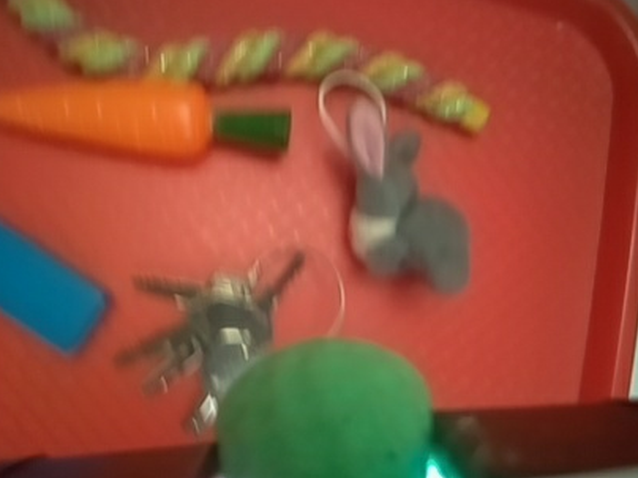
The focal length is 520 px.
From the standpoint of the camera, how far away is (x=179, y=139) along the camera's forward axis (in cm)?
21.9

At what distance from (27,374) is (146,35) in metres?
0.156

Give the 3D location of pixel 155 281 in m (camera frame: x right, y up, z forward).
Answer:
(-0.071, -0.018, 0.226)

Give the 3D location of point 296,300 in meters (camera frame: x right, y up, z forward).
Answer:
(-0.010, -0.027, 0.234)

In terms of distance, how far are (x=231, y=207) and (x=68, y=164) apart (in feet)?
0.233

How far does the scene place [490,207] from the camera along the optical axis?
9.86 inches

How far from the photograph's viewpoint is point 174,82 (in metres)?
0.221

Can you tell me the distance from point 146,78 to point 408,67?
0.373ft

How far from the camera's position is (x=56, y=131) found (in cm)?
21.9

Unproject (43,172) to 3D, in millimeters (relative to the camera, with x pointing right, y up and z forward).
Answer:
(-117, 29, 224)

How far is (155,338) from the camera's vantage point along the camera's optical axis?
0.224 m

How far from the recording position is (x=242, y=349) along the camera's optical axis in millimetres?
223

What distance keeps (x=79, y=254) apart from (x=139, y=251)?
0.083 feet

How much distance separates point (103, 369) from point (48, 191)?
80 mm

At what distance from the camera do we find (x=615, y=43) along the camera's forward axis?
263mm

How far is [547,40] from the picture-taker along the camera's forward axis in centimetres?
26.3

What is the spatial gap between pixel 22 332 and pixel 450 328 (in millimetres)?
191

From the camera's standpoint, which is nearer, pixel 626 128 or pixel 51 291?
pixel 51 291

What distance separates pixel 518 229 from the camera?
25.2 centimetres

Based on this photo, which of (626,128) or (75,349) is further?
(626,128)
